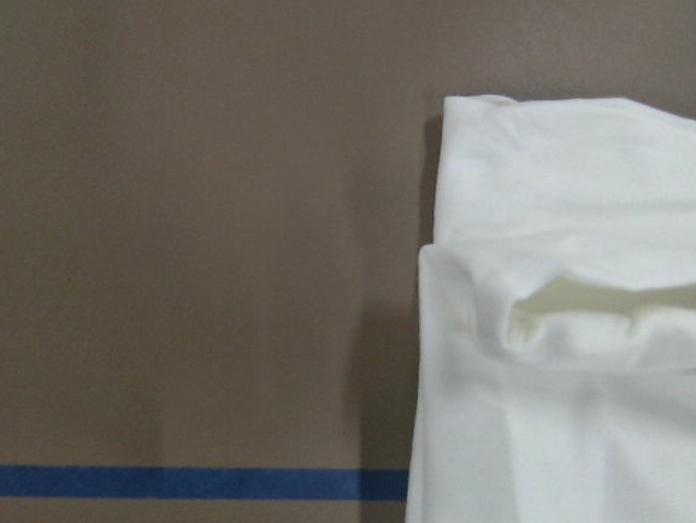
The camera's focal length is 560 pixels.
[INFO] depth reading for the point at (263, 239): 19.7 centimeters
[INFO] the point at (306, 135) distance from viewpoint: 20.3 centimeters
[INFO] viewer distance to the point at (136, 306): 19.2 centimeters
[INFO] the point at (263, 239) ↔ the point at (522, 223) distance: 9.3 centimeters
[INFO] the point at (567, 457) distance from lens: 19.4 centimeters
